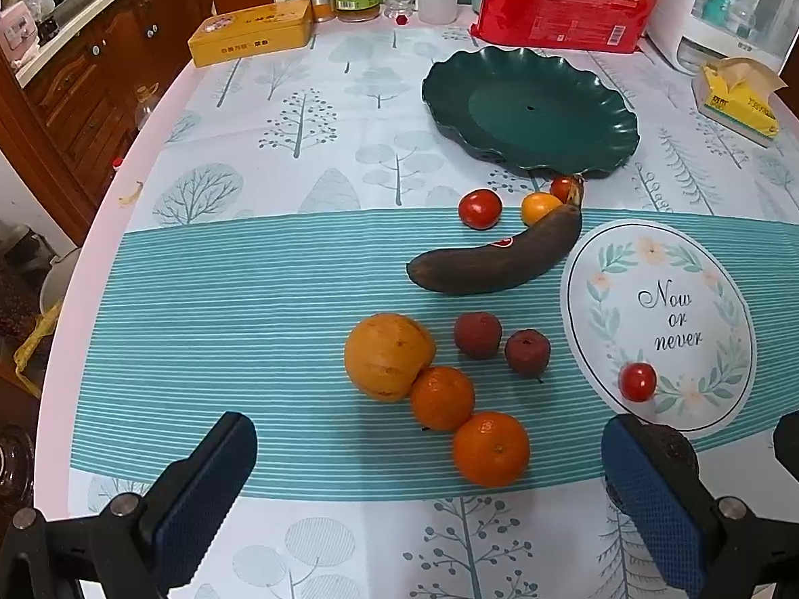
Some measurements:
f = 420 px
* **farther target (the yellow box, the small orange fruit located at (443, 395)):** the yellow box
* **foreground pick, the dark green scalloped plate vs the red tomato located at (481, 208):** the red tomato
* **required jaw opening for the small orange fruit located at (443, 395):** 0.038 m
